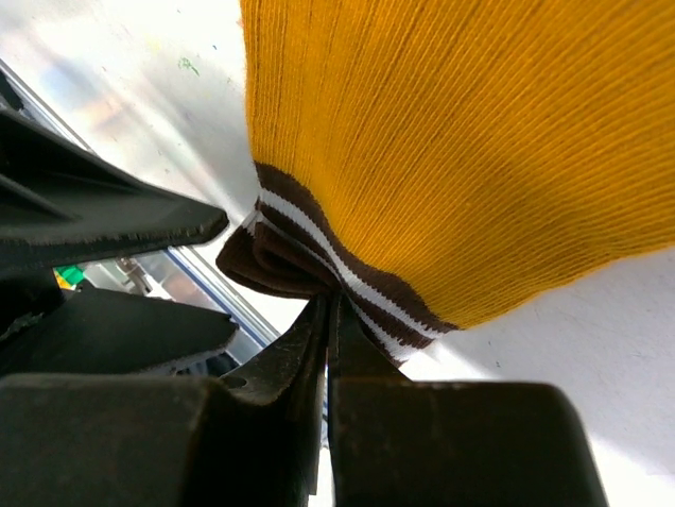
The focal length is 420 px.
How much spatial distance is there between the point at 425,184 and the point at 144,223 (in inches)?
2.99

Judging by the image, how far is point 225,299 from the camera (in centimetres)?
37.3

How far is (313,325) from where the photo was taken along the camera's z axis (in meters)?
0.111

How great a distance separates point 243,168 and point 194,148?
34 mm

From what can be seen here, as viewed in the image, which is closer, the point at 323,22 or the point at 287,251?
the point at 323,22

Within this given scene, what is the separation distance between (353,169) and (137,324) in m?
0.103

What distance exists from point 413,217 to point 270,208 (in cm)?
5.9

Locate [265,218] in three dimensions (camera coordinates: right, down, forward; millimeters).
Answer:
(-24, -12, 139)

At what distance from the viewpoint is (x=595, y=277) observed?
75mm

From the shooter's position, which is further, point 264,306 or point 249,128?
point 264,306

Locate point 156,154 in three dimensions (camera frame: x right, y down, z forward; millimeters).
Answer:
(-93, -51, 215)

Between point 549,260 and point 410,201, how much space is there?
28 millimetres

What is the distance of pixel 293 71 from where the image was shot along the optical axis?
0.084 metres

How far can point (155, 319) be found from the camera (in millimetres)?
149

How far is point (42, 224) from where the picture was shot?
0.107 meters

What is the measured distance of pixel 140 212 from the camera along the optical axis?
117mm

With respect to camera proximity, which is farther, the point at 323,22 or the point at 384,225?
the point at 384,225

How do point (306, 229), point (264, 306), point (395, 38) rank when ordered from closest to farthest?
1. point (395, 38)
2. point (306, 229)
3. point (264, 306)

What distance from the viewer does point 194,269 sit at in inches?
14.67

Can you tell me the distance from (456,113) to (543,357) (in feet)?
0.236

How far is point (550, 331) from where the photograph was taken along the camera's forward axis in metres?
0.095

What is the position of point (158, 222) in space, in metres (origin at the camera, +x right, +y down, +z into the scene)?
(-0.048, -0.008, 0.113)

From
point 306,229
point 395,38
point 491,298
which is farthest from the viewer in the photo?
point 306,229
